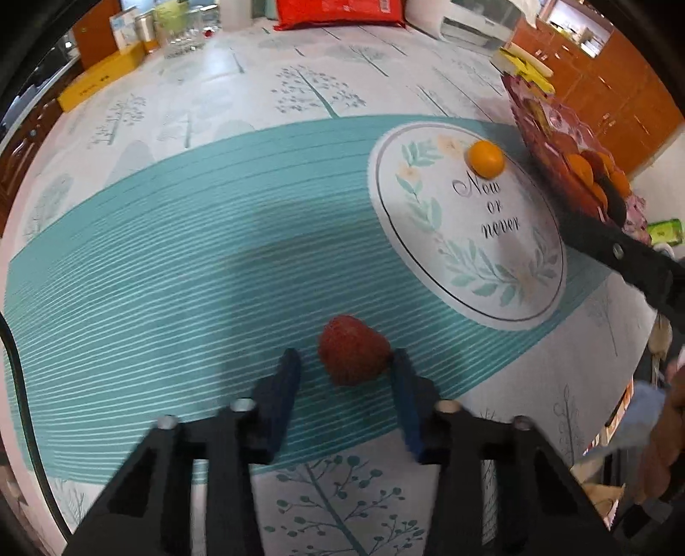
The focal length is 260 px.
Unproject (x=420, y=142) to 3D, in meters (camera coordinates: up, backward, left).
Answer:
(0.128, -0.194, -0.069)

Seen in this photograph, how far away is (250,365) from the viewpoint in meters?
0.125

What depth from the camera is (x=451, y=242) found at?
6.44 inches

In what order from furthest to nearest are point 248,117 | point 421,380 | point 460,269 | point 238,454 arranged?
point 248,117 > point 460,269 > point 421,380 > point 238,454

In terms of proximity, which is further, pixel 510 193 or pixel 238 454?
pixel 510 193

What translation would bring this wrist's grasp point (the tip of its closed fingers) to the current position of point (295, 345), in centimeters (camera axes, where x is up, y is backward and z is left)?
(0.7, 0.0, 2.3)

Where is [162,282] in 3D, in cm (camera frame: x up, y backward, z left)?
(0.5, -13.0, 10.5)

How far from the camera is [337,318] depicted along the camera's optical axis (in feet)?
0.380

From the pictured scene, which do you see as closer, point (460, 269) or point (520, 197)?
point (460, 269)

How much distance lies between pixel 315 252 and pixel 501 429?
0.413 feet

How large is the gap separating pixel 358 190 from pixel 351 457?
16.1cm

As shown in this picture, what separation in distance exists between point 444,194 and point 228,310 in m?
0.166

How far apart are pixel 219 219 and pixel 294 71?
21.5 centimetres

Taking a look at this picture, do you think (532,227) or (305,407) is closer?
(305,407)

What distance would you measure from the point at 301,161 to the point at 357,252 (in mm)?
80

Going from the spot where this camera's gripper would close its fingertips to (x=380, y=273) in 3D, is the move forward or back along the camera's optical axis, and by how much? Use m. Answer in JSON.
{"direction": "forward", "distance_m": 0.019}

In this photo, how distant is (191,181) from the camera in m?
0.154

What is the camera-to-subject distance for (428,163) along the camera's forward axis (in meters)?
0.186

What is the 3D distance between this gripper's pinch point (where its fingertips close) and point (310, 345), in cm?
1.7

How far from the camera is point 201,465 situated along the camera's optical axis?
0.336 ft

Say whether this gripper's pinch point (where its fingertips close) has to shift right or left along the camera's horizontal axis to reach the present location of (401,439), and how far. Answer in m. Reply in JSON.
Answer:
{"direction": "right", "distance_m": 0.033}

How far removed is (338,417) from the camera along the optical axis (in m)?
0.122

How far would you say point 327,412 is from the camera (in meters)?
0.122

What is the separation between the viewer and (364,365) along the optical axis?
10.7 centimetres

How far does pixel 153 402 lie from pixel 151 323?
0.045m

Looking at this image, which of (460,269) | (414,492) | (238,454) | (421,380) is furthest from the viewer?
(460,269)

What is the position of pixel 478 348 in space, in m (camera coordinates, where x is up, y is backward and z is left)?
(-0.036, -0.143, -0.085)
